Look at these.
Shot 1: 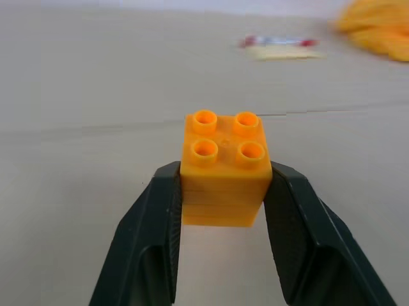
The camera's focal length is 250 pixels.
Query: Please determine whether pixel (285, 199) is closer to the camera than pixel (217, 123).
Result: yes
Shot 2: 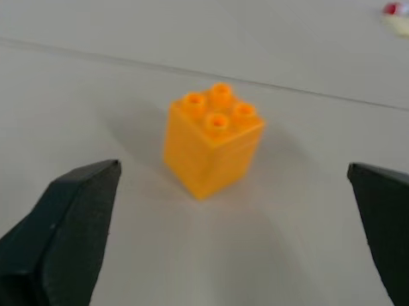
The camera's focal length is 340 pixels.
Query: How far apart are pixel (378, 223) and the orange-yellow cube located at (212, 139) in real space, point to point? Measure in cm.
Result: 8.1 centimetres
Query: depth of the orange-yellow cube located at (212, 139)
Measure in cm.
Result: 15.0 centimetres
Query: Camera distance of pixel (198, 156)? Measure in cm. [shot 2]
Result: 15.7 centimetres
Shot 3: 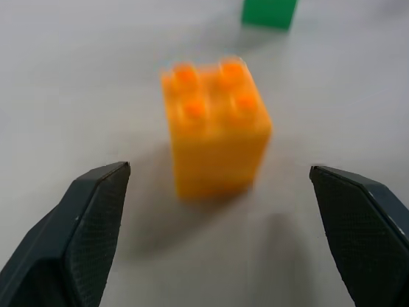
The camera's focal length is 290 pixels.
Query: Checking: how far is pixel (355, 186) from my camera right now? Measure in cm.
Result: 7.4 centimetres
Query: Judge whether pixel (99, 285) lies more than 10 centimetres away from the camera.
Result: no
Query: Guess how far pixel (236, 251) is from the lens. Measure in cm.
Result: 10.1 centimetres
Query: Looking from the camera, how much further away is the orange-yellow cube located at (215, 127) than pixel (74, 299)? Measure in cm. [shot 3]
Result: 3.0 centimetres
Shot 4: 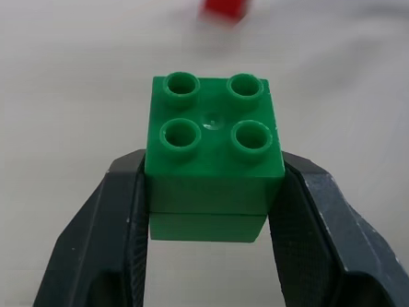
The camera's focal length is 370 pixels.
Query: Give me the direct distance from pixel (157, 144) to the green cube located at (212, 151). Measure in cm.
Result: 1.3 centimetres
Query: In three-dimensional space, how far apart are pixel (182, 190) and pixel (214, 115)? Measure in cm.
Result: 2.0 centimetres
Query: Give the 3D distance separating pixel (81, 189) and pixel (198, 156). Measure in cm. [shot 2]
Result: 8.8 centimetres
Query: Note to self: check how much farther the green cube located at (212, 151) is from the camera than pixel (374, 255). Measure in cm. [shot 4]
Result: 2.0 centimetres
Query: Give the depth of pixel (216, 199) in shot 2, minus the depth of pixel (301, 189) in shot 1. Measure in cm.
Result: 10.0 centimetres
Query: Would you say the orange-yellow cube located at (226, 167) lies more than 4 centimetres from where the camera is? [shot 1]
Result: yes
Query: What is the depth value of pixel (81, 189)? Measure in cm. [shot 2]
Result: 7.3 centimetres
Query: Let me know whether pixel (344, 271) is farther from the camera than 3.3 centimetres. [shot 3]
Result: yes
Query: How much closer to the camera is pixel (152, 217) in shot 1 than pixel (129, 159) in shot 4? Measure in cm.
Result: 2.5 centimetres
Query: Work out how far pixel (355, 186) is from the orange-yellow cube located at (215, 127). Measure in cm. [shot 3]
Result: 4.2 centimetres
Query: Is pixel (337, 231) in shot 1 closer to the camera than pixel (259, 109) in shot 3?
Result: yes
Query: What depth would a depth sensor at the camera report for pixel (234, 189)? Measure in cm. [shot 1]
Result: 9.0 centimetres
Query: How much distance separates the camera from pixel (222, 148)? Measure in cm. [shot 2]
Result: 15.2 centimetres
